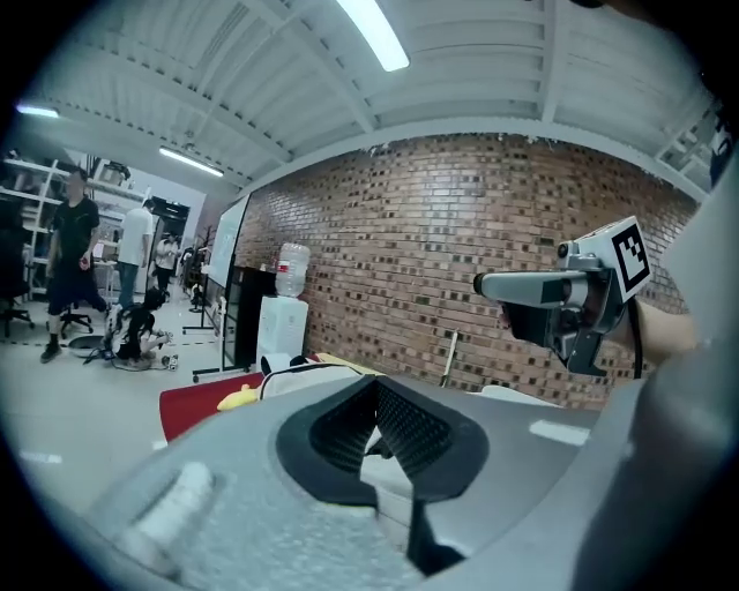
Tell me which of pixel <338, 260> and pixel <412, 223> sits nearer to the lens. Reply in plain English.
Answer:
Of pixel <338, 260> and pixel <412, 223>, nearest the camera position is pixel <412, 223>.
What's the depth of pixel <523, 303> in this frame? Reply in plain English.
Answer:
Pixel <523, 303> is at a depth of 0.13 m.
Distance from camera: which is greater, pixel <377, 147> or pixel <218, 323>? Reply in plain English.
Answer:
Measured from the camera, the farther of pixel <377, 147> and pixel <218, 323> is pixel <218, 323>.
Guess how far pixel <338, 133> is from the lens. Reply in plain English.
Answer:
The camera is separated from pixel <338, 133> by 1.73 m.
What is the distance between the camera and pixel <326, 166>? Reply in plain English.
Answer:
The camera is separated from pixel <326, 166> by 1.73 m.
dist pixel <338, 133> to pixel <377, 147>? Reply in plain English.
Answer:
Pixel <338, 133> and pixel <377, 147> sit about 0.80 m from each other.
